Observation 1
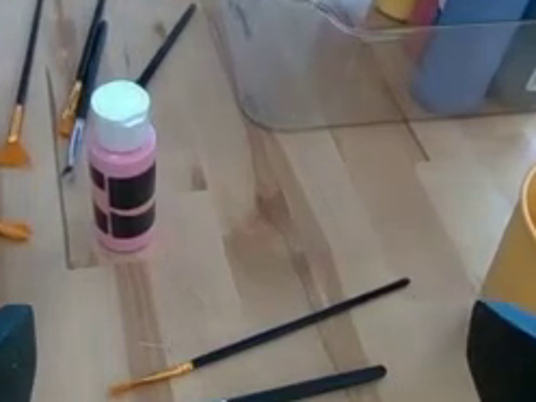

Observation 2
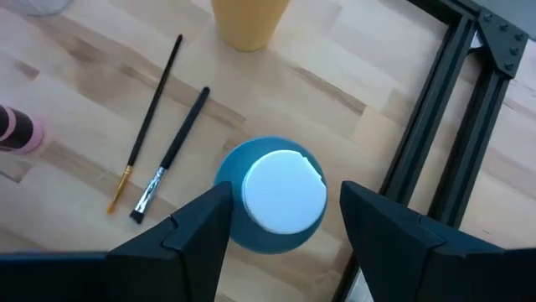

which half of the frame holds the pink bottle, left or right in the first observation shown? left
